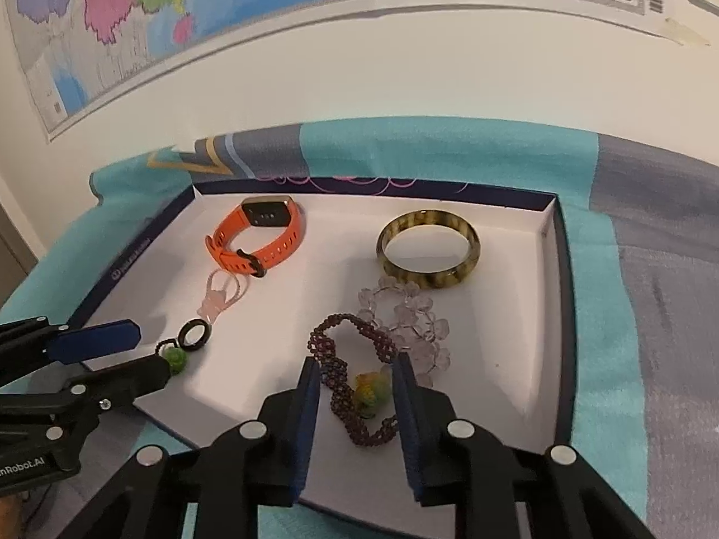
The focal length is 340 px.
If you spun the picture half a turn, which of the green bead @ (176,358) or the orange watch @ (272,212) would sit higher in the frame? the green bead
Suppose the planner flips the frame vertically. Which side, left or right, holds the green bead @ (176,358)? left
